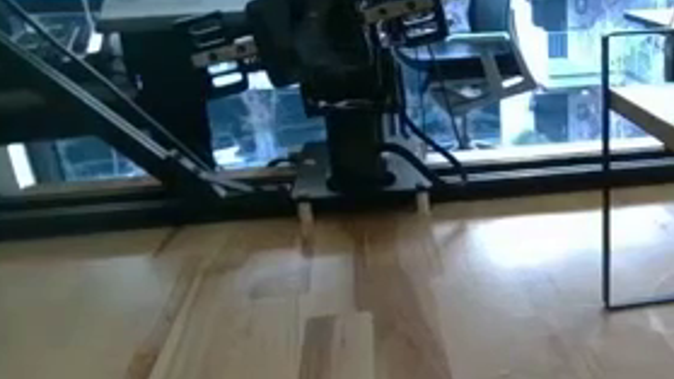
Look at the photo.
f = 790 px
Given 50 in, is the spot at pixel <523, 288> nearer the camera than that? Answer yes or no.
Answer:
Yes
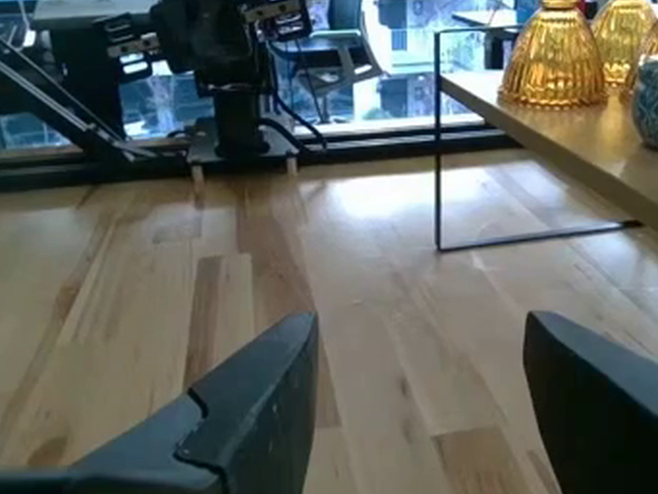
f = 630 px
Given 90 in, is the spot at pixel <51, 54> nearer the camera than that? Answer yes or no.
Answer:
Yes
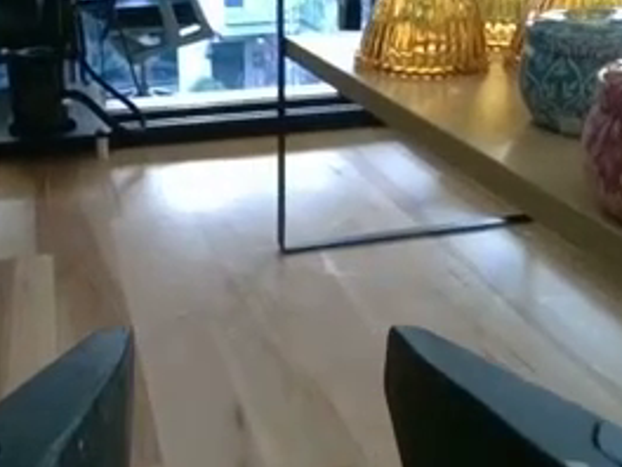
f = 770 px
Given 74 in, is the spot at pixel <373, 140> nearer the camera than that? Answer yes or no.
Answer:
Yes
